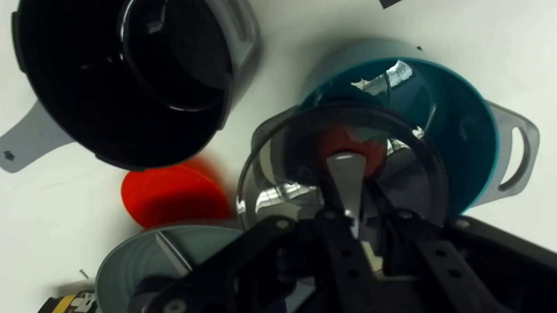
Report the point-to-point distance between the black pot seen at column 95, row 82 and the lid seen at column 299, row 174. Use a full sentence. The segment joining the black pot seen at column 95, row 82 and the lid seen at column 299, row 174 has a length of 143 mm.
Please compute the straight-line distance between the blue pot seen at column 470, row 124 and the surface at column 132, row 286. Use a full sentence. Taking depth into account, the blue pot seen at column 470, row 124 and the surface at column 132, row 286 are 339 mm apart.
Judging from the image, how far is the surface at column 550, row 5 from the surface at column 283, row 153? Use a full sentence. From the surface at column 550, row 5 to the surface at column 283, row 153 it is 189 mm.
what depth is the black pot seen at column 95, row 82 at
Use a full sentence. The distance between the lens and the black pot seen at column 95, row 82 is 215 mm.
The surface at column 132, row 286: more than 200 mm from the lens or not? yes
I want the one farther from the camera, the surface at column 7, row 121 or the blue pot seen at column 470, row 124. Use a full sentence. Of the surface at column 7, row 121 and the blue pot seen at column 470, row 124, the one with the larger depth is the surface at column 7, row 121.
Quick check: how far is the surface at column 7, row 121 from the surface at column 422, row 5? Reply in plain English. Straight-line distance, the surface at column 7, row 121 to the surface at column 422, row 5: 341 mm.
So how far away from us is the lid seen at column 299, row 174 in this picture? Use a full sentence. The lid seen at column 299, row 174 has a depth from the camera of 175 mm.
